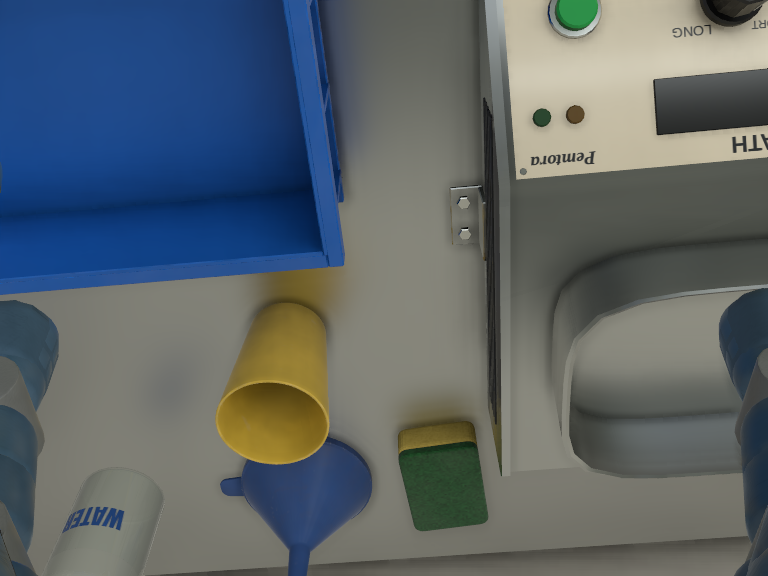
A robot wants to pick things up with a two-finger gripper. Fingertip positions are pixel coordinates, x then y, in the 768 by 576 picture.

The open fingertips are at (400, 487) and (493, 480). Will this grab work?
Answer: Yes

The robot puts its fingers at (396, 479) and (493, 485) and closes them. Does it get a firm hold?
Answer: Yes

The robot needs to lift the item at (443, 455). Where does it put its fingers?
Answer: [[392, 475], [493, 462]]

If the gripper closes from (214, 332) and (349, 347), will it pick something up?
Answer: No

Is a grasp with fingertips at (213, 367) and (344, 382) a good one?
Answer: Yes

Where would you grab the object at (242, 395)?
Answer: [[211, 382], [342, 403]]

